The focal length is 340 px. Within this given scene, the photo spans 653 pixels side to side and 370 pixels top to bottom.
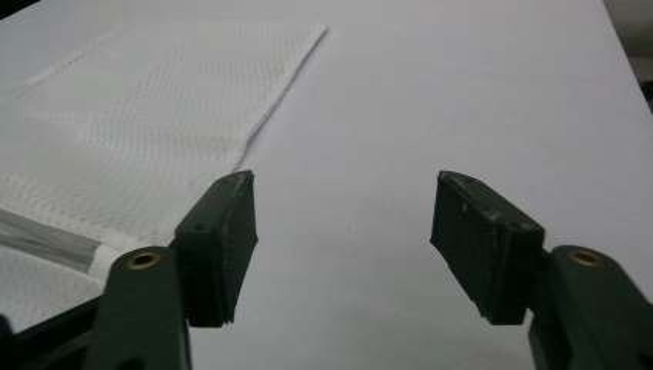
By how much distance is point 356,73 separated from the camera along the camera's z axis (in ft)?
0.900

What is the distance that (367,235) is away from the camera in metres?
0.166

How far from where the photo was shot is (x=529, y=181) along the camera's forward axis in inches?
6.86

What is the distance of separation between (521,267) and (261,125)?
0.202 meters

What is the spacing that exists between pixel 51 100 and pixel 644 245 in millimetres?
452

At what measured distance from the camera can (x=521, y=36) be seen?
276 mm

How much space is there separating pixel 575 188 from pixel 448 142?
0.068 m

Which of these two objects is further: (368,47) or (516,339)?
(368,47)

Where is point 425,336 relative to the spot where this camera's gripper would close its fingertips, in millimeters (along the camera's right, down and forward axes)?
(30, 52, 17)

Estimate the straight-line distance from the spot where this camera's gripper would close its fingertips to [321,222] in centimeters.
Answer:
6.6

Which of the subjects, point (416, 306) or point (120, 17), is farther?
point (120, 17)

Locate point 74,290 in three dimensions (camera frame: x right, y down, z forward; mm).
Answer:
(-126, 53, 166)

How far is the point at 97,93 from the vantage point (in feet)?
1.044

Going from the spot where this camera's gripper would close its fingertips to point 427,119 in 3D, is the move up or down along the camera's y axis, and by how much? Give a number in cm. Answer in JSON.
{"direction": "up", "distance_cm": 4.9}

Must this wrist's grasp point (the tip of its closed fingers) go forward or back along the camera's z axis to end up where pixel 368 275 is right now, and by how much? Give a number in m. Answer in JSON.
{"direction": "forward", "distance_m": 0.039}

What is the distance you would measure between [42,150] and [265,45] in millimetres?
210

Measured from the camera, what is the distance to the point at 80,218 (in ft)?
0.649

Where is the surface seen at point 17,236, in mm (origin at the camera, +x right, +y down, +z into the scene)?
(-182, 31, 197)

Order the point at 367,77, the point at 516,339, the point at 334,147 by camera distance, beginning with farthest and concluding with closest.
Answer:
the point at 367,77 → the point at 334,147 → the point at 516,339

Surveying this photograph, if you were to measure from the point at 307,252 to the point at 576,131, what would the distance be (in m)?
0.171

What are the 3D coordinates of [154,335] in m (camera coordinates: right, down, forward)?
(-0.026, 0.023, 0.051)

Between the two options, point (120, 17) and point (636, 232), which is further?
point (120, 17)

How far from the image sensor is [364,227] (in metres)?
0.170

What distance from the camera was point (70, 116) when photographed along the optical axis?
0.294 m

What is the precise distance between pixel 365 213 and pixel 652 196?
13.6cm

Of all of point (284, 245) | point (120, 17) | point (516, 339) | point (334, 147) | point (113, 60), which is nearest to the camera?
point (516, 339)

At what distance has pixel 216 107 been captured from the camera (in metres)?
0.268
